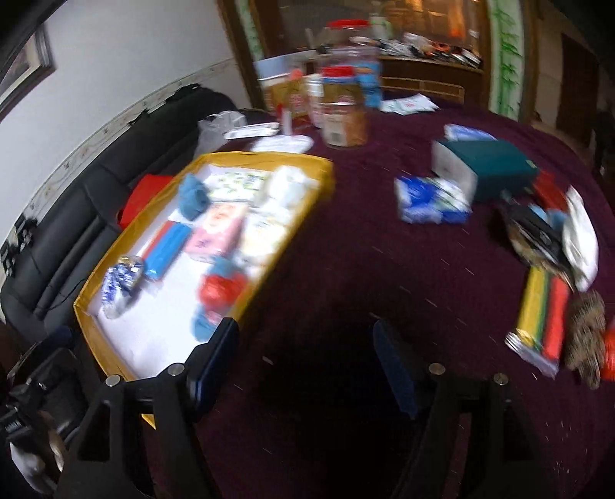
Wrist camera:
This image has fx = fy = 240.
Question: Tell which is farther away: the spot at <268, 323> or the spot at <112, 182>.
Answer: The spot at <112, 182>.

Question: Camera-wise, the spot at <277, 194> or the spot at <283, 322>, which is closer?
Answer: The spot at <283, 322>.

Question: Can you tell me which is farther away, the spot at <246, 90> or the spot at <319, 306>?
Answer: The spot at <246, 90>.

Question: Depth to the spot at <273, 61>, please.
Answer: Approx. 34.7 centimeters.

